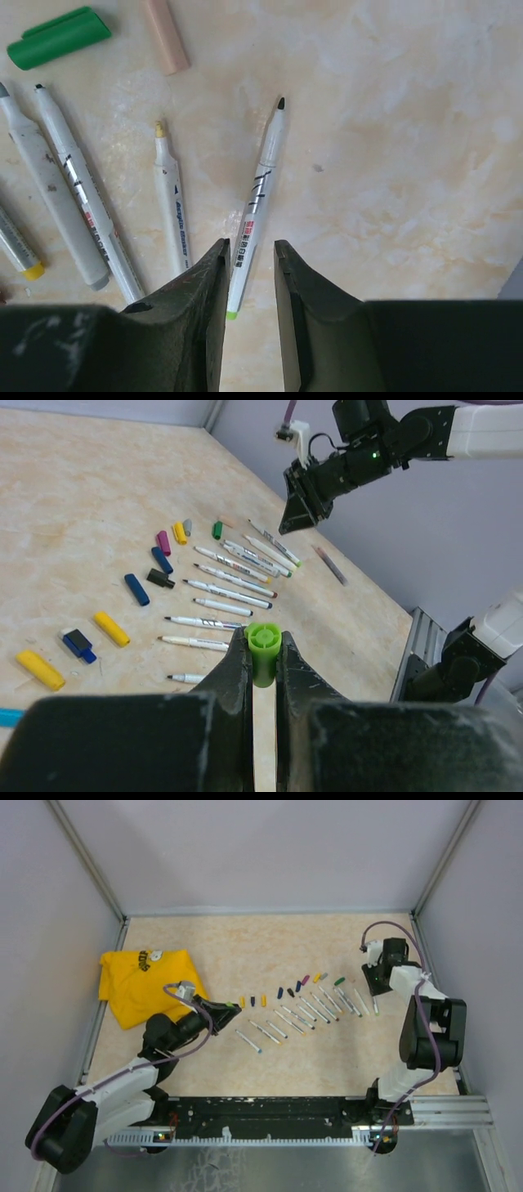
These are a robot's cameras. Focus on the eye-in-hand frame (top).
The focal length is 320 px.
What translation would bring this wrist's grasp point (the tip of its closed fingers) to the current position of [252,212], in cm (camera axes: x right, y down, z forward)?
(-0.1, -1.2, 2.6)

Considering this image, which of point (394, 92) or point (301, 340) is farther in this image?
point (394, 92)

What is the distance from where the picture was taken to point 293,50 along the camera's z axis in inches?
6.16

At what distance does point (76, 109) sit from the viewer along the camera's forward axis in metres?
0.151

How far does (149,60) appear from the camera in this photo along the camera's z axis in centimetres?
14.9

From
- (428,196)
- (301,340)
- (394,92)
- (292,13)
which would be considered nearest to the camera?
(301,340)

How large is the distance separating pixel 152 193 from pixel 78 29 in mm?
81

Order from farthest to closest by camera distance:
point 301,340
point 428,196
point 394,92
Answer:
point 428,196
point 394,92
point 301,340

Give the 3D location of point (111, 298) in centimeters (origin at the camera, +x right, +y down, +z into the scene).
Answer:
(-9.0, 6.0, 19.1)

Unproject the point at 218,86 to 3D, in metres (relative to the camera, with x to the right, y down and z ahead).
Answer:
(-0.021, -0.055, 0.157)

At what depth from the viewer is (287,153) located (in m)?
0.175

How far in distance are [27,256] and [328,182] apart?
0.167 meters

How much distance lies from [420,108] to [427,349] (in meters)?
0.175

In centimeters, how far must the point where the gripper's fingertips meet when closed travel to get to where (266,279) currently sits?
6.2

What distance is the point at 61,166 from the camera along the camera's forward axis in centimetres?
15.9

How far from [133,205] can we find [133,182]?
0.042ft

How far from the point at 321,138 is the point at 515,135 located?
0.401 ft

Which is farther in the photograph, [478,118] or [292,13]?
[478,118]

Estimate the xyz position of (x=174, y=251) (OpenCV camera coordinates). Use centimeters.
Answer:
(-4.8, 2.9, 17.6)

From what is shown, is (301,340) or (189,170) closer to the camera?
(301,340)

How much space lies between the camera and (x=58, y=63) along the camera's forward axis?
0.144 metres

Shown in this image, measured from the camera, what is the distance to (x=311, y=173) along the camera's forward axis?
0.181 meters

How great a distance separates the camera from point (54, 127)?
146 mm

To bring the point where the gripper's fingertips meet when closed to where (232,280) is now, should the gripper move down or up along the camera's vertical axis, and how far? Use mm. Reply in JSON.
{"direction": "down", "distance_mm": 28}

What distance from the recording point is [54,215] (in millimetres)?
157

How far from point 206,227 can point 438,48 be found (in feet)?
0.518

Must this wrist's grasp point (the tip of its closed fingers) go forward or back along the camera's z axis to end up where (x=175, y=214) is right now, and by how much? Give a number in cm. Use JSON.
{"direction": "forward", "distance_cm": 1.9}
